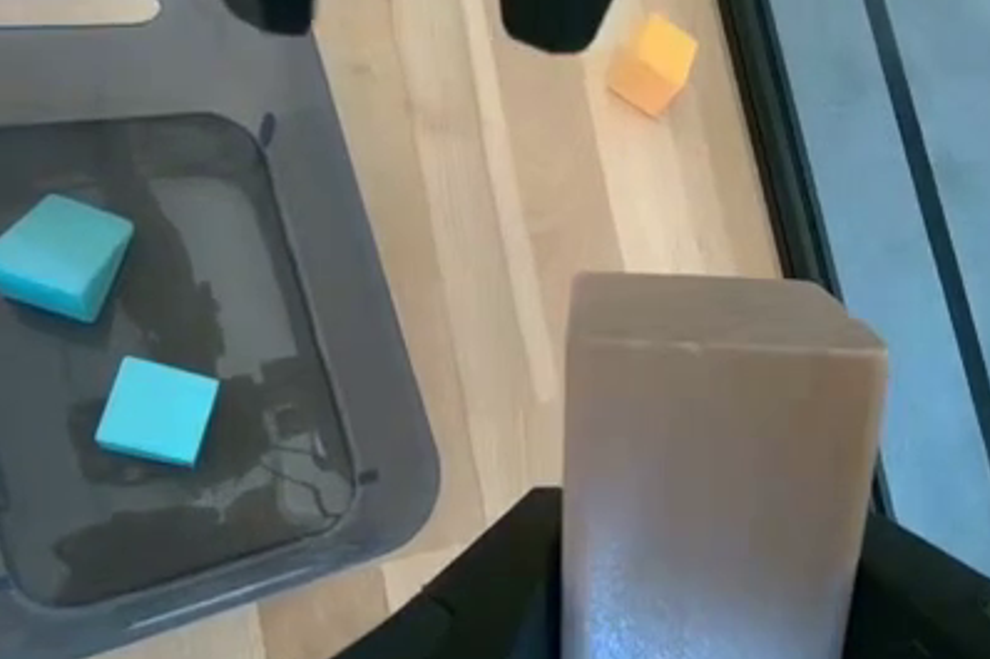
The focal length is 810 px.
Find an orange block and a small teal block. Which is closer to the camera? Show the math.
Orange block: at (652, 63), depth ≈ 39.8 cm
Small teal block: at (50, 267), depth ≈ 26.1 cm
Compare the depths: 26.1 < 39.8
Closer: small teal block
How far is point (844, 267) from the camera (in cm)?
168.1
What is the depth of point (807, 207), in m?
0.443
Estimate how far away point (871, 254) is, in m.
1.722
